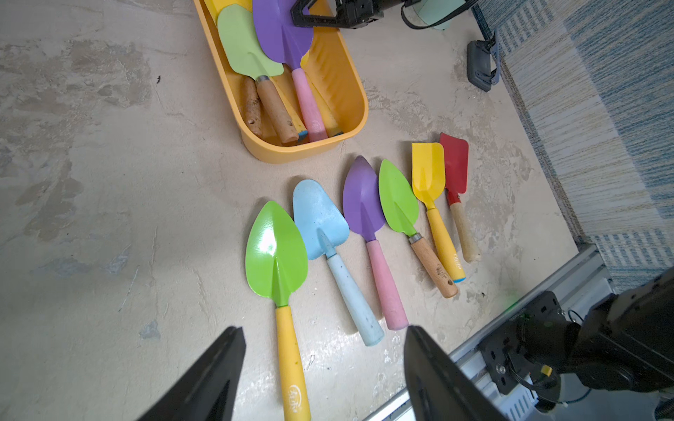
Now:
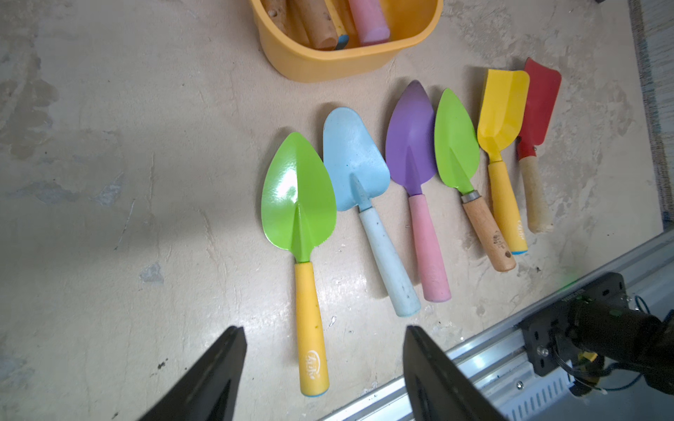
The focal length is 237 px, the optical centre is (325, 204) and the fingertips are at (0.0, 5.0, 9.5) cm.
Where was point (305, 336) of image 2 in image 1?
[286, 373]
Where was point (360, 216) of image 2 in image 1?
[328, 262]
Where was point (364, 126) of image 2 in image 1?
[324, 191]
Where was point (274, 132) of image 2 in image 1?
[254, 202]
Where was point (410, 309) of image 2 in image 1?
[375, 337]
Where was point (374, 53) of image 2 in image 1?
[325, 144]
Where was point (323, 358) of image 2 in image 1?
[304, 393]
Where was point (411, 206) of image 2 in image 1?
[369, 250]
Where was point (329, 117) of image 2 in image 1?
[297, 187]
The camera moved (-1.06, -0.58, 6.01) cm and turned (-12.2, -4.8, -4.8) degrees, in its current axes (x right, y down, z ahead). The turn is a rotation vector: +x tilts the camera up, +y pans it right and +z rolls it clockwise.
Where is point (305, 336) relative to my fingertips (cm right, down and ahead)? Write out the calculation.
Match in image 1: (286, 373)
Lens distortion: small
Without the rotation = (286, 373) rotated by (12.2, 4.8, 4.8) degrees = (299, 302)
Disparity in y = 302 − 336 = -34 px
Pixels from centre = 302 − 204 = 98 px
Depth = (focal length × move down − pixels from centre × move ahead) ÷ disparity = (237 × (-0.58) − 98 × 6.01) ÷ (-34) = (-137.46 − 588.98) ÷ (-34) = -726.44 ÷ (-34) = 21.4 cm
Right of the camera ≈ -1.8 cm
Down from the camera ≈ 11.2 cm
From the fingertips = (right, down, depth) − fingertips = (-1.8, 11.2, 21.4) − (0.0, 5.0, 9.5) = (-1.8, 6.2, 11.9) cm
Is that point where the fingertips would close? no
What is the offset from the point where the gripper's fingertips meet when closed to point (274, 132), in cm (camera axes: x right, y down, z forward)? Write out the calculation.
Match in image 1: (254, 202)
Lens distortion: small, but non-square pixels can throw off triangulation
Depth by eye ≈ 22.3 cm
Right of the camera ≈ -4.8 cm
Down from the camera ≈ -6.3 cm
From the fingertips = (right, down, depth) − fingertips = (-4.8, -6.3, 22.3) − (0.0, 5.0, 9.5) = (-4.8, -11.3, 12.8) cm
Is that point where the fingertips would close? no
